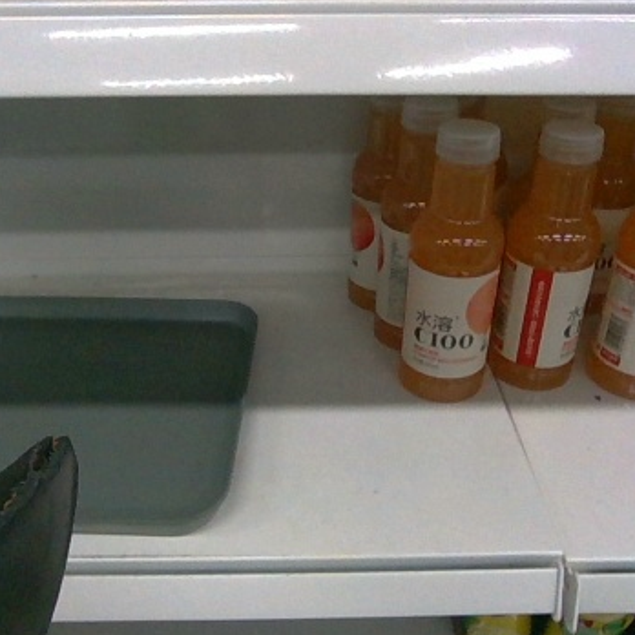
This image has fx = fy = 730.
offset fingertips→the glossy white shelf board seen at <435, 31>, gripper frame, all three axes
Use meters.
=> right 0.037 meters, up 0.018 meters and forward 0.206 meters
